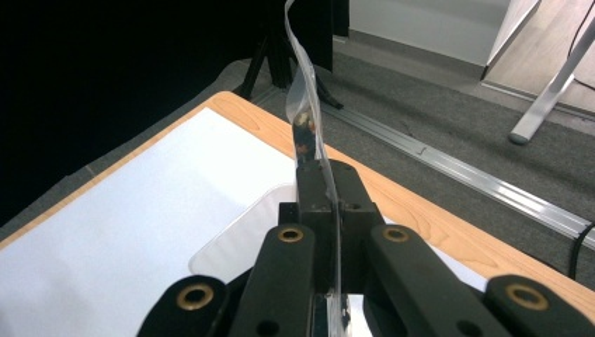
(1) Say how far the point at (510,204) is from the point at (497,187). Give it in m.
Solution: 0.073 metres
(2) Does the point at (191,163) sit beyond the 0.7 metres mark from the camera?
Solution: No
(3) Which one is more in the foreground, the point at (490,190) or the point at (358,291)?
Solution: The point at (358,291)
(4) Determine whether the point at (510,204) or the point at (503,129) is closer to the camera.
Solution: The point at (510,204)
